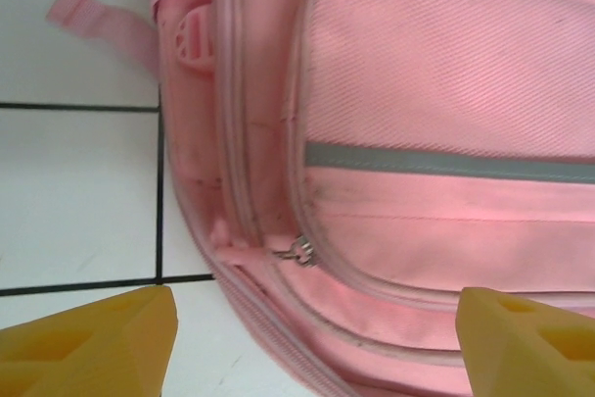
Were the wrist camera rolled upside down about its lens axis, would the pink strap near (x=76, y=12) show up to the right or left of the metal zip slider near (x=300, y=252)?
Right.
Is it wrong to say that the pink strap near (x=76, y=12) sits left of the metal zip slider near (x=300, y=252) from the camera's point of view?
No.
